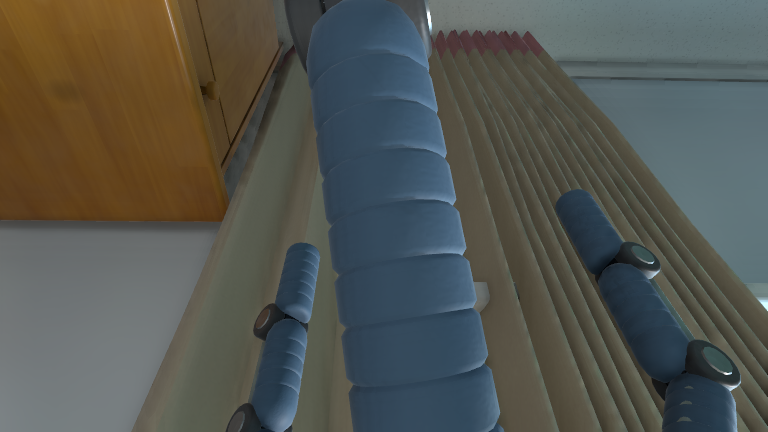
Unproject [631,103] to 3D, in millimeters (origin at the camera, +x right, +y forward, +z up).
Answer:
(627, 1083, 285)

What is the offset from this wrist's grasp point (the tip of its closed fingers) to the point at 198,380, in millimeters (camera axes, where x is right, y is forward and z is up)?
(-192, 236, -179)

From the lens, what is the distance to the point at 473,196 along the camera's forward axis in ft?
2.07

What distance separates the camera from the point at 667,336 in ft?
0.42

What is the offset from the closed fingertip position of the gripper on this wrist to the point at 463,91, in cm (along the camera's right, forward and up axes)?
(14.9, 70.0, 23.3)

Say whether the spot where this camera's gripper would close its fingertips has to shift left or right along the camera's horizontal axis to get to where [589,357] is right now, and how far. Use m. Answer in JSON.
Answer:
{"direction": "right", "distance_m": 0.182}

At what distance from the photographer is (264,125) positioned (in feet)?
2.57

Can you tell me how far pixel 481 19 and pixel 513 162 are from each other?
27.18 inches

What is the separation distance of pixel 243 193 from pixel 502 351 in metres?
0.41

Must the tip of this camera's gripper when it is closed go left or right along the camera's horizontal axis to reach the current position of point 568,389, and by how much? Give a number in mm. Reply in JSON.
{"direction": "right", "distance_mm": 157}

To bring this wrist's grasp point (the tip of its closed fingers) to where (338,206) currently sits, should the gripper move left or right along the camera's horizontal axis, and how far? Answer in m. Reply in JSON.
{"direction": "left", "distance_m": 0.019}

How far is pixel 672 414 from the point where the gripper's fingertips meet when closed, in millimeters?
114

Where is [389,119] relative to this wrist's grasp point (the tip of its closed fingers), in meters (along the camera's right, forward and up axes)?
(-0.013, -0.127, -0.011)

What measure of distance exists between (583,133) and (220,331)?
65.2cm

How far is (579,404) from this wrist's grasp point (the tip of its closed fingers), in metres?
0.32

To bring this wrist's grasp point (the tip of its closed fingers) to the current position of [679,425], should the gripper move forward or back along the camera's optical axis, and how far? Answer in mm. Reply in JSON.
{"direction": "back", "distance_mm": 67}

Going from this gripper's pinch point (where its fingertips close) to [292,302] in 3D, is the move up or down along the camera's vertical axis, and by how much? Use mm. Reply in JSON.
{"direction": "down", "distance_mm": 56}

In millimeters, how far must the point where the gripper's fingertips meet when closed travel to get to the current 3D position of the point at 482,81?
849

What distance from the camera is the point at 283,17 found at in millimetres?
1173

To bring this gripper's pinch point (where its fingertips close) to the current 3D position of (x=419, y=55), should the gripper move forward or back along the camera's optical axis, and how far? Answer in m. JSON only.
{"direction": "back", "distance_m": 0.122}
